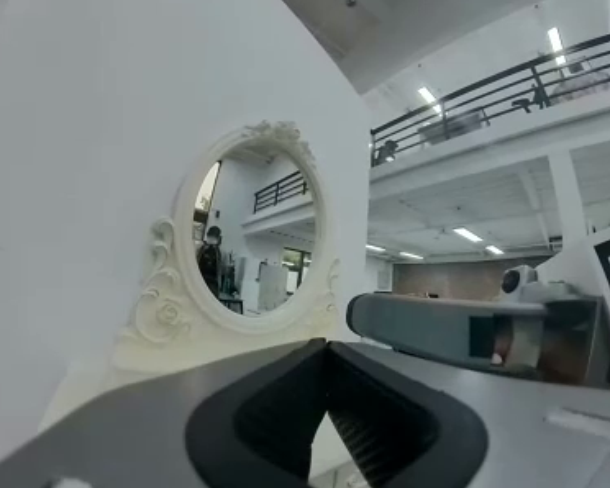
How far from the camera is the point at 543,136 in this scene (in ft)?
5.971

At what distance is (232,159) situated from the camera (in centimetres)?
77.4

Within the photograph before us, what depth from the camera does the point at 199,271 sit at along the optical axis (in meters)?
0.638

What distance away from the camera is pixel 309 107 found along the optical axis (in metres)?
0.978

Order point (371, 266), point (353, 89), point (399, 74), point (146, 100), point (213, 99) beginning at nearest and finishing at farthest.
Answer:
point (146, 100)
point (213, 99)
point (353, 89)
point (399, 74)
point (371, 266)

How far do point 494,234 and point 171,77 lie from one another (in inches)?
253.38

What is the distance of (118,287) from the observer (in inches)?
21.91

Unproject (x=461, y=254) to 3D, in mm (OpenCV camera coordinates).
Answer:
(4348, 353, 6126)

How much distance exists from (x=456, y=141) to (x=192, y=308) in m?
3.392

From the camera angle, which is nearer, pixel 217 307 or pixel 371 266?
pixel 217 307

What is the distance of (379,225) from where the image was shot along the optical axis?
5.008 m

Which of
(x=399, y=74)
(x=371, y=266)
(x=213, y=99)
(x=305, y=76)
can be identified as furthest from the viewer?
(x=371, y=266)

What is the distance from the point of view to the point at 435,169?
116.05 inches

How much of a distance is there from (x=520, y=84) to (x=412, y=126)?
6.100 feet

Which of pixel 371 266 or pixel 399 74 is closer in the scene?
pixel 399 74

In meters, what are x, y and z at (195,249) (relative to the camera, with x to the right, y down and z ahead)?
(-0.296, 0.018, 0.650)

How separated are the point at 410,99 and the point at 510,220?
3.372 metres

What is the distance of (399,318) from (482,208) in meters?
4.647

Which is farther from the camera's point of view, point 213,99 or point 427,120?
point 427,120

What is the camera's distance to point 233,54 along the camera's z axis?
2.530 ft

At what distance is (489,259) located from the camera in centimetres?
588.9

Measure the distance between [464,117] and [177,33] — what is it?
3.684 m

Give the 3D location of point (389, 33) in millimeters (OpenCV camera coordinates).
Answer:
(1634, -4224, 3779)
